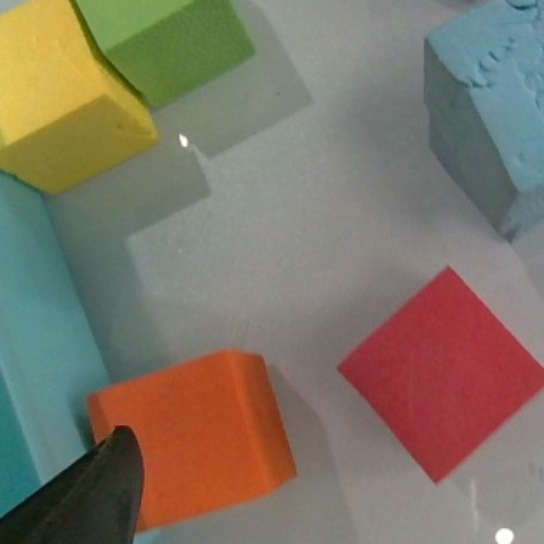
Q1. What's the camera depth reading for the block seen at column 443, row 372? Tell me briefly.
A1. Maybe 26.2 centimetres.

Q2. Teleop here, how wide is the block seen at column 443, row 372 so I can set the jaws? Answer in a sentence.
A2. My estimate is 5.7 centimetres.

